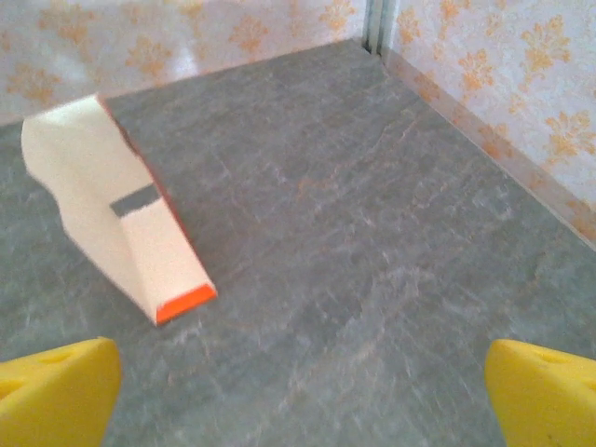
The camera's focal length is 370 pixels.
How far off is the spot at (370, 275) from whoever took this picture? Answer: Estimated at 315 millimeters.
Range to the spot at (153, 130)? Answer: 445 millimeters or so.
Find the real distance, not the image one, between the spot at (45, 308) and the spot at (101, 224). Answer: It's about 92 millimeters.
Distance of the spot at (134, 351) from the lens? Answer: Maybe 278 millimeters.
